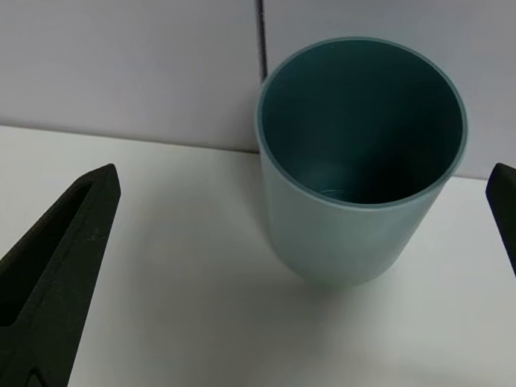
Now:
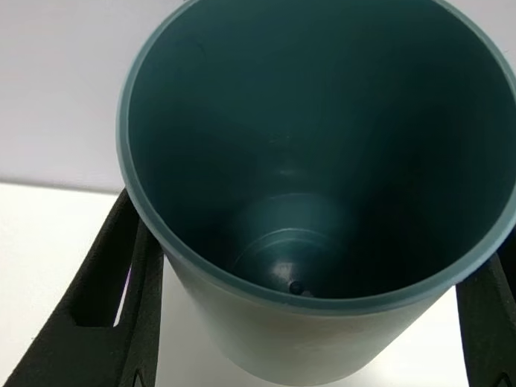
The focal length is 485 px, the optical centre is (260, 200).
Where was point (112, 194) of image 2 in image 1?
[131, 142]
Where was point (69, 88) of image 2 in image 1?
[84, 19]
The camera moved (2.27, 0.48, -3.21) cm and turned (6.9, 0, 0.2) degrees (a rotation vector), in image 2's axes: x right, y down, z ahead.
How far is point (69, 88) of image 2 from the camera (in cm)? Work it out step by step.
In image 1: (84, 19)
Lens distortion: small
Corrected for the turn = (84, 19) rotated by (-6.9, 0, -0.2) degrees = (90, 84)
Shift in x = 90 - 69 = 21 px
Pixels from centre = 90 - 260 = -170 px
Depth = (focal length × move right - pixels from centre × move ahead) / shift = (485 × 2.27 - (-170) × (-3.21)) / 21 = (1100.95 - 545.7) / 21 = 555.25 / 21 = 26.4 cm
